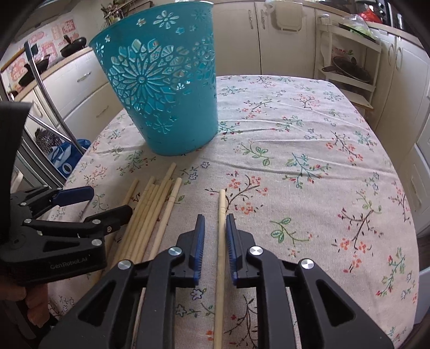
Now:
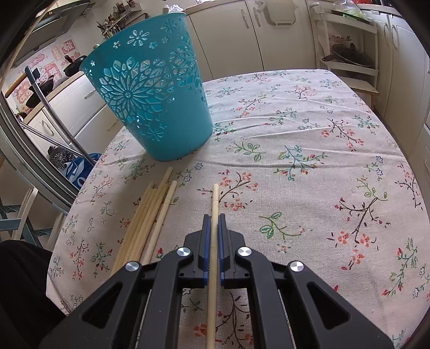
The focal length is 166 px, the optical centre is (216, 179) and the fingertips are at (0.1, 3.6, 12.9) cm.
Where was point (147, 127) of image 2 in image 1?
[156, 118]
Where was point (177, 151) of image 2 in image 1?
[182, 147]
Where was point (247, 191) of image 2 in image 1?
[257, 195]
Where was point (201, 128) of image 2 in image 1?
[208, 125]
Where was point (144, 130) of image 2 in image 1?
[152, 121]
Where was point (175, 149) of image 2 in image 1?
[180, 144]
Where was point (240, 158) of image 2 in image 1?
[249, 161]
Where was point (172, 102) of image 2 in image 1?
[187, 94]
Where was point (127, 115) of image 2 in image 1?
[135, 102]
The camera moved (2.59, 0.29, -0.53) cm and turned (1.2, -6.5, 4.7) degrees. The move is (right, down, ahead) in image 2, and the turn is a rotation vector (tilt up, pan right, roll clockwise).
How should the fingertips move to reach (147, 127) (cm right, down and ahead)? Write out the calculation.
In image 1: (156, 118)
Lens distortion: large, but it has little effect on this depth
Corrected for the turn = (156, 118) rotated by (-1.2, 6.5, -4.7) degrees = (172, 128)
Parallax in x = 172 − 147 = 25 px
Pixels from centre = 172 − 216 = -44 px
Depth = (focal length × move right − pixels from centre × move ahead) / parallax = (166 × 2.59 − (-44) × (-0.53)) / 25 = (429.94 − 23.32) / 25 = 406.62 / 25 = 16.3 cm
Right of the camera ≈ -7.4 cm
Down from the camera ≈ -5.7 cm
Offset = (right, down, depth) − fingertips = (-7.4, -5.7, 16.3) − (0.1, 3.6, 12.9) = (-7.5, -9.3, 3.4) cm
Would closing now pinch that exact spot? no
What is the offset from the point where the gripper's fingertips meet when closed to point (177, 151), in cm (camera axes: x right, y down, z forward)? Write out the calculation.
In image 1: (182, 147)
Lens distortion: small
Corrected for the turn = (182, 147) rotated by (-1.2, 6.5, -4.7) degrees = (199, 153)
Parallax in x = 199 − 177 = 22 px
Pixels from centre = 199 − 216 = -17 px
Depth = (focal length × move right − pixels from centre × move ahead) / parallax = (166 × 2.59 − (-17) × (-0.53)) / 22 = (429.94 − 9.01) / 22 = 420.93 / 22 = 19.1 cm
Right of the camera = (x − centre x) × depth / focal length = (177 − 216) × 19.1 / 166 = -4.5 cm
Down from the camera = (y − centre y) × depth / focal length = (151 − 179) × 19.1 / 166 = -3.2 cm
Offset = (right, down, depth) − fingertips = (-4.5, -3.2, 19.1) − (0.1, 3.6, 12.9) = (-4.6, -6.8, 6.2) cm
Would closing now pinch that exact spot? no
